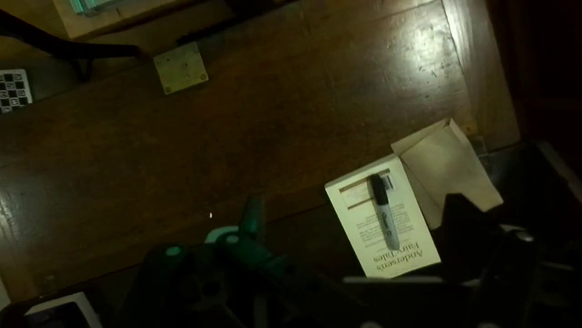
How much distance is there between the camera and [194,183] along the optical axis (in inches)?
22.63

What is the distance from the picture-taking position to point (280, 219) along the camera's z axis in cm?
58.0

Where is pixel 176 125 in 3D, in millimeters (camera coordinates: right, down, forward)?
(-196, -68, 558)

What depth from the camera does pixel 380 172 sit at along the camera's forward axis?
54.0cm

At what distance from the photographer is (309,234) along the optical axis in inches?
22.99

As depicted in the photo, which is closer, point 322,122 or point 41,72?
point 322,122

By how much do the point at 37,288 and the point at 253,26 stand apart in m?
0.628

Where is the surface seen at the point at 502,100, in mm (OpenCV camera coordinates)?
(328, -103, 523)

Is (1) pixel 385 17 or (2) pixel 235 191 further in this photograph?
(2) pixel 235 191

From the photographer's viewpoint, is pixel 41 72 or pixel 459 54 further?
pixel 41 72

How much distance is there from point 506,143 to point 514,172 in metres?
0.049

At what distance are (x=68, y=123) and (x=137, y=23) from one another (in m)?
0.215

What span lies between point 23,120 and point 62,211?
170mm

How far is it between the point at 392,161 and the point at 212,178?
302mm

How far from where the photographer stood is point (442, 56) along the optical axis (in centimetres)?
51.4

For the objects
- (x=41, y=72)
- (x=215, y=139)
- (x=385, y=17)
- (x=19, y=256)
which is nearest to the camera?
(x=385, y=17)

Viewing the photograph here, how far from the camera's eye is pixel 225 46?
530 millimetres

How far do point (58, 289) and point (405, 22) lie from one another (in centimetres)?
77.2

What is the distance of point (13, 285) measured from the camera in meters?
0.635

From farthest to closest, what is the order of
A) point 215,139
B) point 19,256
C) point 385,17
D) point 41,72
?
point 41,72 → point 19,256 → point 215,139 → point 385,17

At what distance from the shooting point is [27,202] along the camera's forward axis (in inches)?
23.74

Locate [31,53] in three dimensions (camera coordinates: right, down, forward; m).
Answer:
(-0.741, -0.319, 0.946)

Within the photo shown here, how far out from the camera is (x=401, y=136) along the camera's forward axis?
54.0 cm
